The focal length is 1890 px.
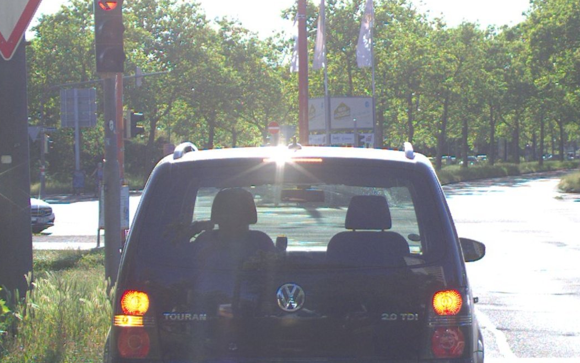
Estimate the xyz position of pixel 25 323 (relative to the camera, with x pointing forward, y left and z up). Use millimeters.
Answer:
(13150, 1831, -979)

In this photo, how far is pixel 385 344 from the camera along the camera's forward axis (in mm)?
7942

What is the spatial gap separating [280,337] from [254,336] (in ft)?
0.37

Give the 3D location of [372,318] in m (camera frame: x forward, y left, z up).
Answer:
(7.97, -0.35, -0.57)

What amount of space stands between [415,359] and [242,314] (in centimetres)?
75

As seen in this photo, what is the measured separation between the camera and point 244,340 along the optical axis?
7604 millimetres

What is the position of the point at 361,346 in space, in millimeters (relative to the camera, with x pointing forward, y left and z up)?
(8000, -305, -696)

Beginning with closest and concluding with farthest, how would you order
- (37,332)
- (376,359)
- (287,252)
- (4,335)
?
(376,359), (287,252), (4,335), (37,332)

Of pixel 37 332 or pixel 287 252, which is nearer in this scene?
pixel 287 252

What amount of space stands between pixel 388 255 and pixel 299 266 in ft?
5.91

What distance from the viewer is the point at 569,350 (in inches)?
630

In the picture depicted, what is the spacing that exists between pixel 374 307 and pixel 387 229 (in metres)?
0.34

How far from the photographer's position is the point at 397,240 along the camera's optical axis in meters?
7.93

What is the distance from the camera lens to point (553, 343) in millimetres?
16710

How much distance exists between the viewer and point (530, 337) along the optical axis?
56.6 ft

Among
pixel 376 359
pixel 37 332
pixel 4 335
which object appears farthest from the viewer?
pixel 37 332

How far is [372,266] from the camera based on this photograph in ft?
26.3

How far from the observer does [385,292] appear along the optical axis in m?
7.97

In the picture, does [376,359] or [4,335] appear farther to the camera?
[4,335]

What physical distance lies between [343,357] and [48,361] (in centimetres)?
536

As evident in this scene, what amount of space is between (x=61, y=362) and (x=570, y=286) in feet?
44.9

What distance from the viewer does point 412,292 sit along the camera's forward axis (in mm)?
8003
